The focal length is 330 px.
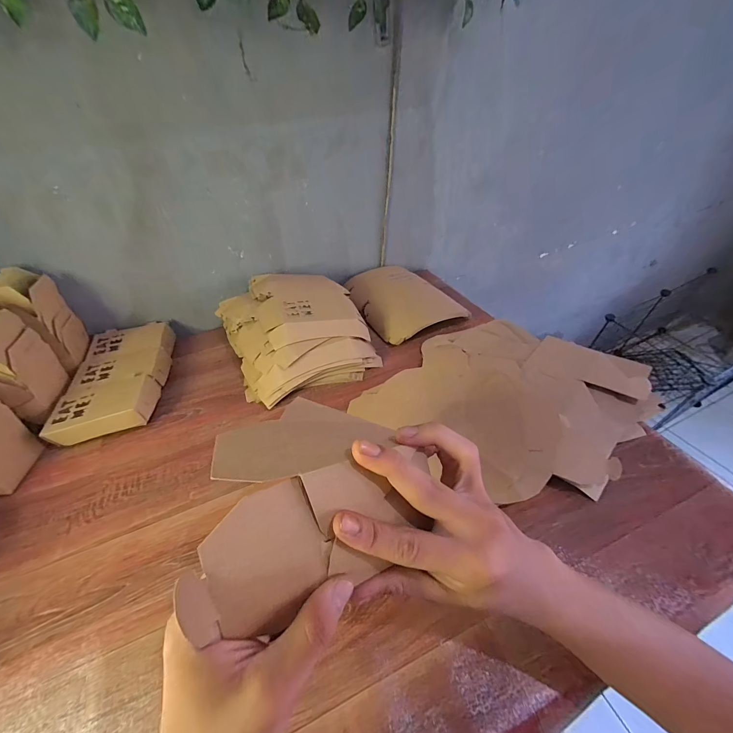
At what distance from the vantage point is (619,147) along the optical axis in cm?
104.4

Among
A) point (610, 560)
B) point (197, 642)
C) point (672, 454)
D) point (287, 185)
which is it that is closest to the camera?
point (197, 642)

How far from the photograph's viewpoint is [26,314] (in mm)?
560

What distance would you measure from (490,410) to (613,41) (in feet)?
3.446

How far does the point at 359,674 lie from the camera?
1.006ft

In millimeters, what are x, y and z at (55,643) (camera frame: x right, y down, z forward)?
(-330, 294, 347)

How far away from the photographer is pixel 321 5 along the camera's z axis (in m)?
0.552

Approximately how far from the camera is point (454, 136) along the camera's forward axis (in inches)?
30.21

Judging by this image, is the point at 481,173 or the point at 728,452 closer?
the point at 481,173

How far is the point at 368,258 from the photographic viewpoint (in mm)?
854

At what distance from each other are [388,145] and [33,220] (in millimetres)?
692

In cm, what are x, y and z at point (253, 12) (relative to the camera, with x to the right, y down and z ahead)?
(-18.4, -57.5, 53.3)

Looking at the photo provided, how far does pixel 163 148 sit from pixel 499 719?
0.911 m

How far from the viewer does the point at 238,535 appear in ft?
0.538

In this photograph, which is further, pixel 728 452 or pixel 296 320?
pixel 728 452

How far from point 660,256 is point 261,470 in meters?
1.770

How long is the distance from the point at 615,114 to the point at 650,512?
3.864 feet

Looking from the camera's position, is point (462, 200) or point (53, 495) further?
point (462, 200)

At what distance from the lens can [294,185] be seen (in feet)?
2.336

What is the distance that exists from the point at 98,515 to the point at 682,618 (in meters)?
0.695

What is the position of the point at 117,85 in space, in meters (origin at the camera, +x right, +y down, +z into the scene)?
(-0.402, -0.454, 0.529)

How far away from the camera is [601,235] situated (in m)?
1.237

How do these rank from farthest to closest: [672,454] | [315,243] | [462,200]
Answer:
1. [462,200]
2. [315,243]
3. [672,454]
